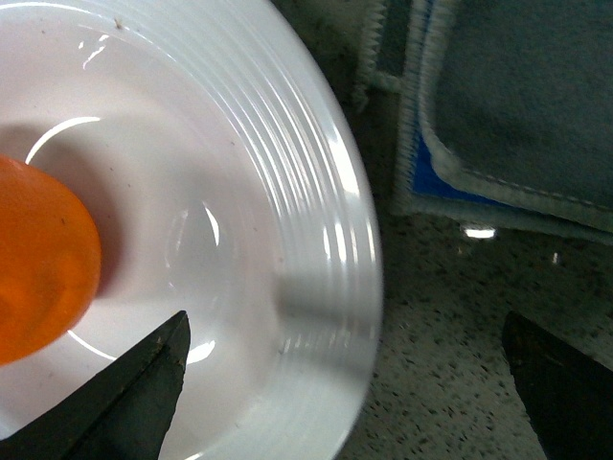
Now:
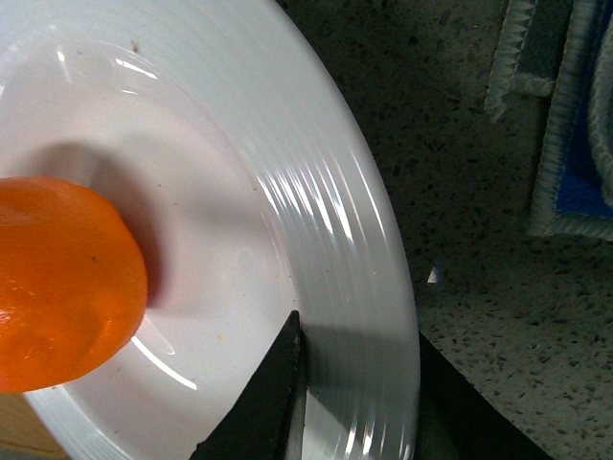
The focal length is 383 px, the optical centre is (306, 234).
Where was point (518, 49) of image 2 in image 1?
[375, 51]
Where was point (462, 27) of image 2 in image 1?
[334, 33]
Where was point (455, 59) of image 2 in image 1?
[328, 59]
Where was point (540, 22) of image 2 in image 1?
[390, 30]
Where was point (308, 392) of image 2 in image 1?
moved
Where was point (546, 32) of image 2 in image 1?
[394, 38]
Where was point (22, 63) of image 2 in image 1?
out of view
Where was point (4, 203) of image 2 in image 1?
out of view
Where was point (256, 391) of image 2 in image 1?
on the gripper
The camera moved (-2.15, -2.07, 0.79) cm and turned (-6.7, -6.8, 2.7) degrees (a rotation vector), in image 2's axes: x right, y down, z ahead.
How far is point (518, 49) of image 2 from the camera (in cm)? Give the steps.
In image 1: (375, 51)
Lens distortion: small
Corrected for the turn = (375, 51) rotated by (6.7, 6.8, -2.7) degrees = (419, -19)
Parallax in x = 419 − 518 = -99 px
Pixels from centre = 419 − 306 = 113 px
Depth = (focal length × move right − pixels from centre × move ahead) / parallax = (383 × (-2.15) − 113 × 0.79) / (-99) = (-823.45 − 89.27) / (-99) = -912.72 / (-99) = 9.2 cm
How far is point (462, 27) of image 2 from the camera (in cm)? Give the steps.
In image 1: (334, 33)
Lens distortion: small
Corrected for the turn = (334, 33) rotated by (6.7, 6.8, -2.7) degrees = (373, -34)
Parallax in x = 373 − 462 = -89 px
Pixels from centre = 373 − 306 = 67 px
Depth = (focal length × move right − pixels from centre × move ahead) / parallax = (383 × (-2.15) − 67 × 0.79) / (-89) = (-823.45 − 52.93) / (-89) = -876.38 / (-89) = 9.8 cm
